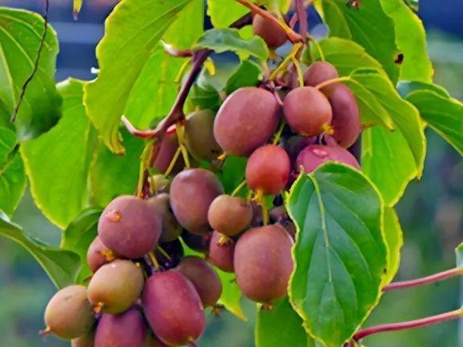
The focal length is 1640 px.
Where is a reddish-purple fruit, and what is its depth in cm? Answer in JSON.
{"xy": [264, 263], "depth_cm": 60.4}
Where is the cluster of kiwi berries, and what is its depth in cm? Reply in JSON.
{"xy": [205, 219], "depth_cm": 63.1}
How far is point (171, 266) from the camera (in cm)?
65.2
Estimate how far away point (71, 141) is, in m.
0.726
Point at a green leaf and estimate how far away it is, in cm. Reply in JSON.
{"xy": [337, 252], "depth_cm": 59.6}
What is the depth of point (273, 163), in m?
0.603
